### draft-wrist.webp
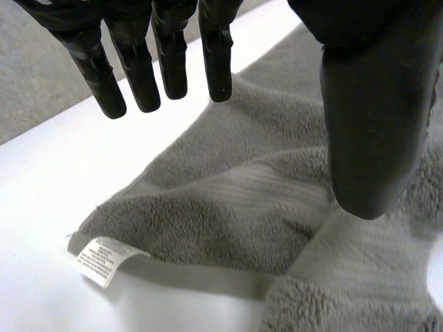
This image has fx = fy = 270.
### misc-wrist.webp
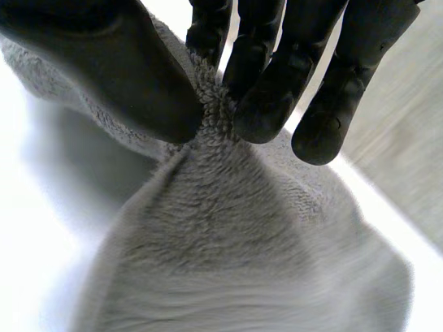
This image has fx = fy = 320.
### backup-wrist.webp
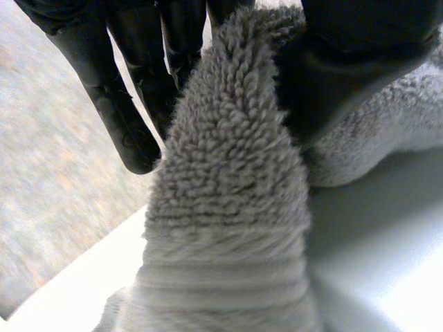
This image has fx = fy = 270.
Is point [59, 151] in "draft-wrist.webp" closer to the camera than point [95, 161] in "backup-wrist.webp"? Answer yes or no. yes
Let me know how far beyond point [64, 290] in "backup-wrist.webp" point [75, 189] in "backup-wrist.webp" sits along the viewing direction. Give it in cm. 9 centimeters
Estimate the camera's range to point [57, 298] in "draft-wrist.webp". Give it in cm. 25 centimeters
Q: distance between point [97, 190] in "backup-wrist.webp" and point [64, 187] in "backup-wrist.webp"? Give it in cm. 6 centimeters
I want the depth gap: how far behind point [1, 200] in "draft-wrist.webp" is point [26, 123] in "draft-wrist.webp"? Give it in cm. 14 centimeters
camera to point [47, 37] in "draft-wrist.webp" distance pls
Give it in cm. 48 centimeters
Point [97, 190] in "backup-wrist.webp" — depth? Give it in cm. 60 centimeters
